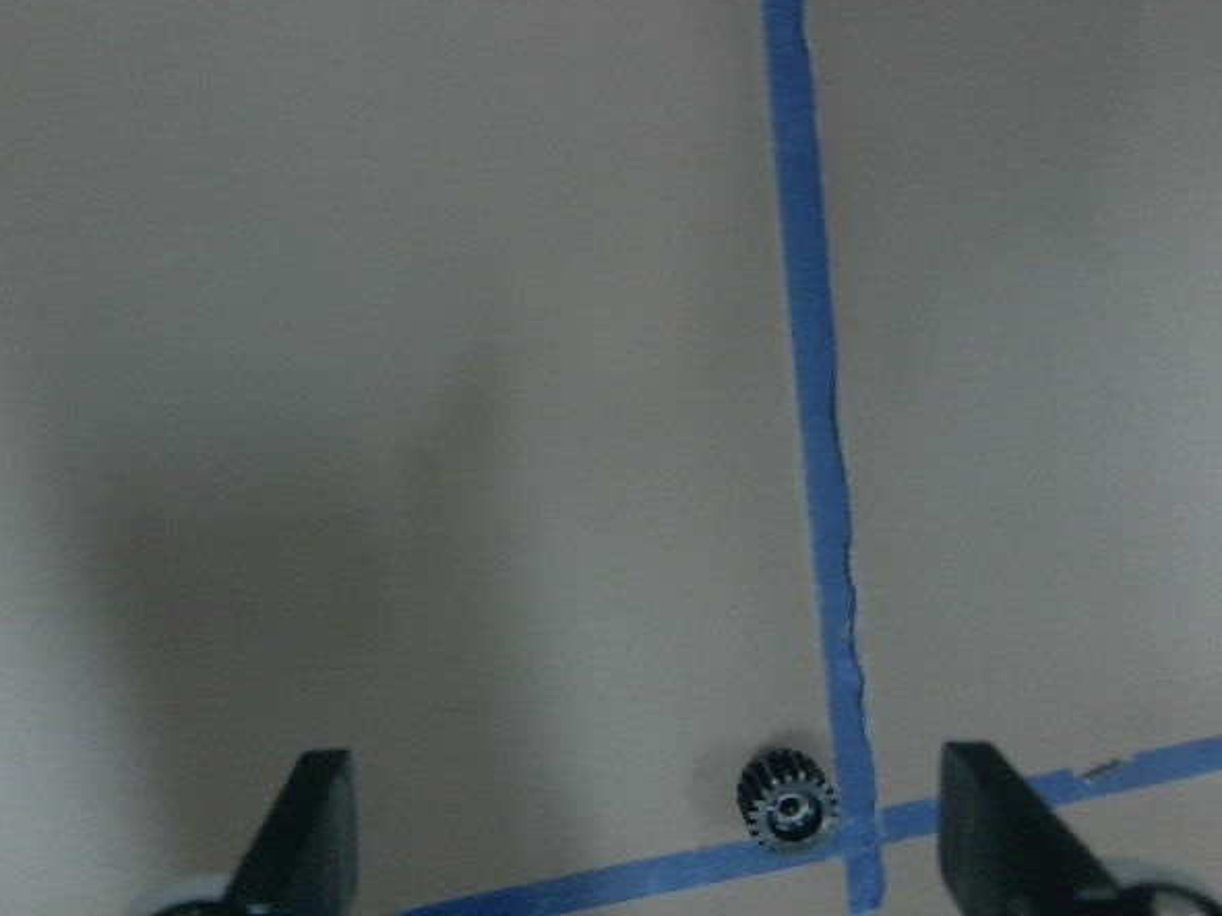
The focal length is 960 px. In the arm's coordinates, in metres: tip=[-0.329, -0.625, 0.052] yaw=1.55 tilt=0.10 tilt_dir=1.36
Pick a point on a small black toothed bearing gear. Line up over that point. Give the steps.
Small black toothed bearing gear: pixel (788, 801)
Going straight down, the gripper lands at: (595, 638)
Error right in the image ≈ 0.044 m
Error up in the image ≈ -0.041 m
Image right, in the arm's axes = (cos(yaw), sin(yaw)) = (cos(1.55), sin(1.55)) = (0.021, 1.000)
Image up, in the arm's axes = (-sin(yaw), cos(yaw)) = (-1.000, 0.021)
Move = error right × image right + error up × image up = 0.044 × (0.021, 1.000) + (-0.041) × (-1.000, 0.021) = (0.042, 0.043) m
Goal = tip + move = (-0.329, -0.625) + (0.042, 0.043) = (-0.287, -0.582) m
Length of the move = √(0.042² + 0.043²) = 0.060 m
Lined up before moving (within 0.02 m)? 0.060 ≥ 0.02, so no
